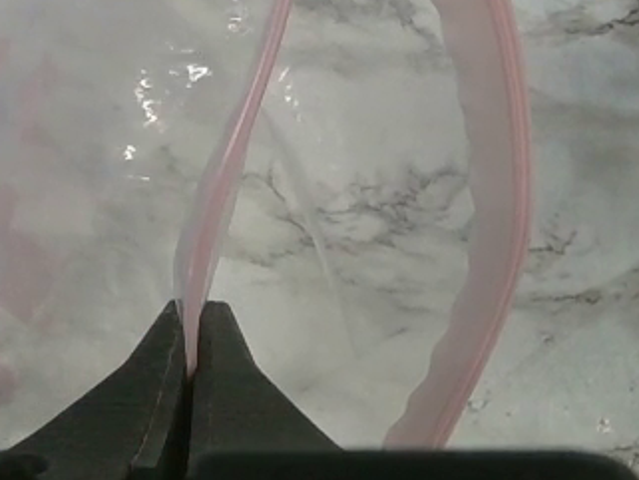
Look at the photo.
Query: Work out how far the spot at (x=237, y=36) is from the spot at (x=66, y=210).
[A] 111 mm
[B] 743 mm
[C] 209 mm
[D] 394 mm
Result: A
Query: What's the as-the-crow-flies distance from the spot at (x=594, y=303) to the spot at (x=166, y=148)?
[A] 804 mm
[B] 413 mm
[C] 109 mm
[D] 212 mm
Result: D
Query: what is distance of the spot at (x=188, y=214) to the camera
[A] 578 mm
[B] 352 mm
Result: B
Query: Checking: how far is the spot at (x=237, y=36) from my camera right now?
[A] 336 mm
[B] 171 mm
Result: A
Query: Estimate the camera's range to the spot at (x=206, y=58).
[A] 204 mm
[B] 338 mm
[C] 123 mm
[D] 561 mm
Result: B
